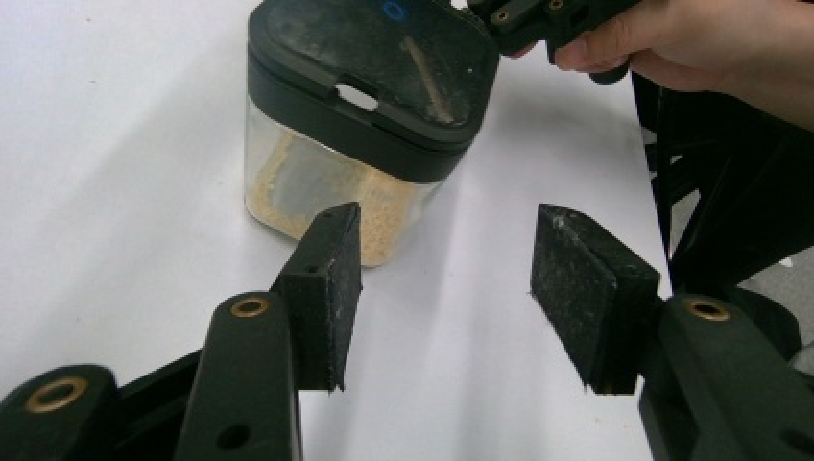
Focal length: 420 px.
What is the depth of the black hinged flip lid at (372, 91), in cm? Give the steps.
Physical span ≈ 7.9 cm
Edge pixels: (248, 91), (490, 91)
Span in the image = 490 - 248 = 242 px
Distance from the camera = focal length · physical span / span in the image = 420 · 7.9 / 242 = 13.7 cm
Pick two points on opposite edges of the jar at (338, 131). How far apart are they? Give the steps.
Physical span ≈ 7.6 cm
Edge pixels: (246, 129), (474, 135)
Span in the image = √((474 - 246)² + (135 - 129)²) = 228 px
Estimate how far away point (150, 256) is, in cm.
16.0
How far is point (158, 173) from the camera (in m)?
0.178
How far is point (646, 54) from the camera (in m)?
0.233
